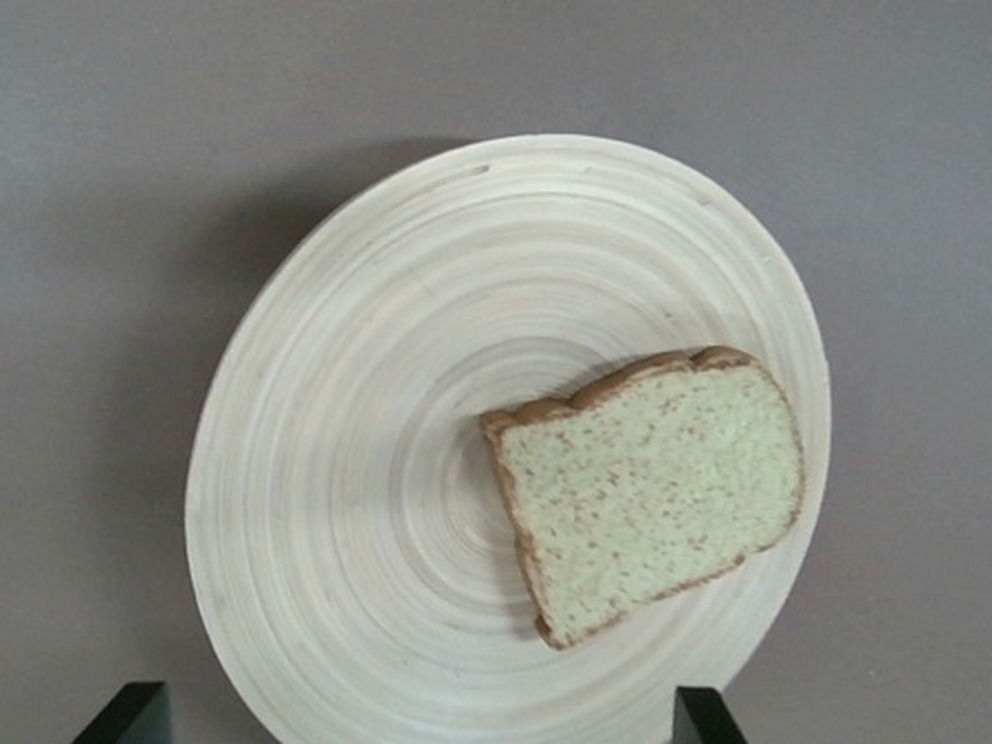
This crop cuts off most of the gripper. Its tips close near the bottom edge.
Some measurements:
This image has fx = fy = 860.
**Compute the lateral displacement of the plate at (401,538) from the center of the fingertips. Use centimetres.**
2.3 cm to the left

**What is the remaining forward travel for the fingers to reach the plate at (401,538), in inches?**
8.6 in

